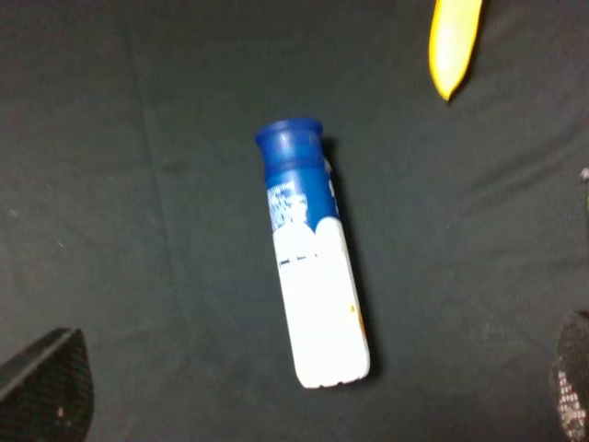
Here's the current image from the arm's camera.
depth to the surface at (32,57) (centimeters): 42.8
the surface at (187,96) ↔ the surface at (438,424) distance (centimeters): 29.9
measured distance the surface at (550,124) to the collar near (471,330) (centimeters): not in this picture
bottle (x, y): (313,295)
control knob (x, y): no control knob in this image
